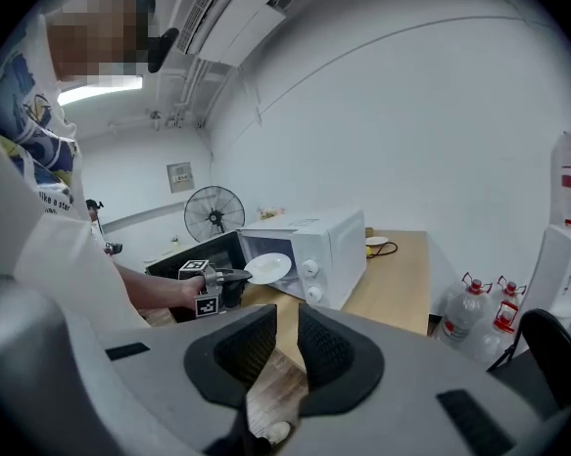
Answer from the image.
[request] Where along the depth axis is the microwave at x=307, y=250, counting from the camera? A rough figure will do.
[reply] It's 0.32 metres away.
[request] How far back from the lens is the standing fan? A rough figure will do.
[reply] 1.73 metres from the camera.
